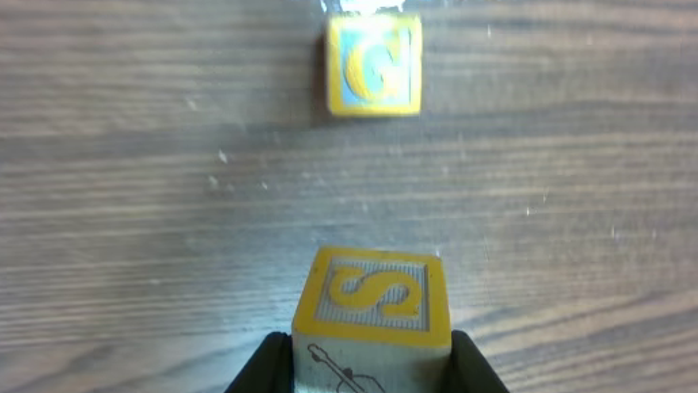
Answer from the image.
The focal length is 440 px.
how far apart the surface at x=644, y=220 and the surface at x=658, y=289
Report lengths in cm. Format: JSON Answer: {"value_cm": 3.8}
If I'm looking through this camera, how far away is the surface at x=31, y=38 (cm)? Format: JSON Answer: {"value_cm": 15.7}
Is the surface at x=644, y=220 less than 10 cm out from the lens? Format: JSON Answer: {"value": false}
